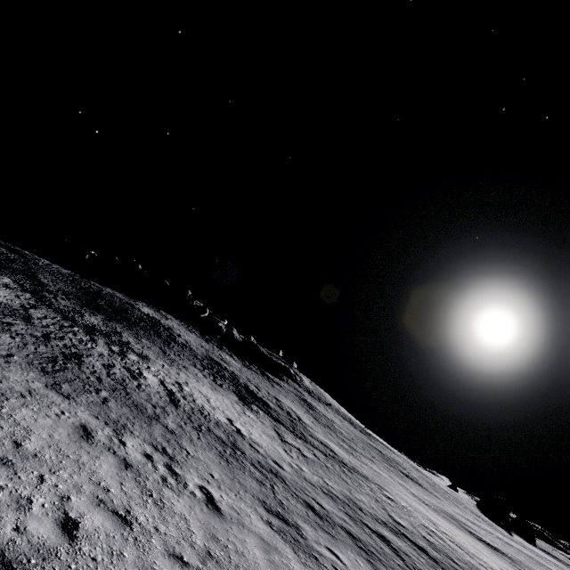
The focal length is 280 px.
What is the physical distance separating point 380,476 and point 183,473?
96.6 feet

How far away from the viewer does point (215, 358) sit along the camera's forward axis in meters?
39.7

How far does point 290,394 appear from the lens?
49469 millimetres

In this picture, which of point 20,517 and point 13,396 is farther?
point 13,396

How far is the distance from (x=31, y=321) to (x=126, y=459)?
42.8 feet

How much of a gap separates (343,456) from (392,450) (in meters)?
45.5

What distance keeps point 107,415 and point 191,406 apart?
7.36 metres

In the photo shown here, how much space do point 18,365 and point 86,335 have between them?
34.3ft

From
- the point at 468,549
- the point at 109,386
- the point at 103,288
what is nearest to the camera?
the point at 109,386

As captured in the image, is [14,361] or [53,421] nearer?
[53,421]

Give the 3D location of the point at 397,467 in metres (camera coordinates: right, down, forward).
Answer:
(18.49, 29.90, 46.78)

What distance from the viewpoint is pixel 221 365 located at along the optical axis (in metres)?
37.2

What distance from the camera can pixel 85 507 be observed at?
17.1 feet

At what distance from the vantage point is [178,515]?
6.50 metres

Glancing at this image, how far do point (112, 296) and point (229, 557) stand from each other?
41324 millimetres

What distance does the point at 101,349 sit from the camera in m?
17.8

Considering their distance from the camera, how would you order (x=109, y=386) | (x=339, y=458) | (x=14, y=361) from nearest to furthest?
1. (x=14, y=361)
2. (x=109, y=386)
3. (x=339, y=458)

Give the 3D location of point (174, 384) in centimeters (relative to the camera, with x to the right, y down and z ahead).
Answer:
(-745, 667, 1916)

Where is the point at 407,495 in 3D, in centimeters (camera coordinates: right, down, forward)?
(1241, 2134, 2888)

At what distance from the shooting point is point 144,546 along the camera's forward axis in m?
5.06

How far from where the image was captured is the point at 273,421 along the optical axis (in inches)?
1032

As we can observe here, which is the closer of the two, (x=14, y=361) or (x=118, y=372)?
(x=14, y=361)

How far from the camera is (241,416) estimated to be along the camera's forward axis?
21.4 meters
